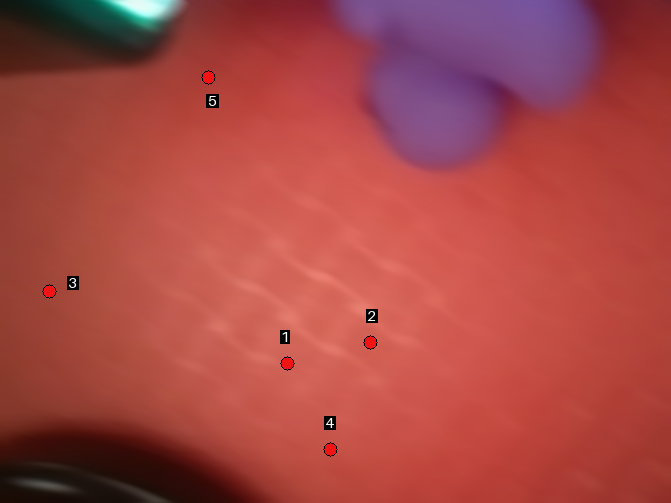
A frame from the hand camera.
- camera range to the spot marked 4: 0.116m.
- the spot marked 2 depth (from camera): 0.112m.
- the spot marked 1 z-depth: 0.115m.
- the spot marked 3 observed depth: 0.123m.
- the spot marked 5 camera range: 0.110m.
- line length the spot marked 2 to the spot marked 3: 0.062m.
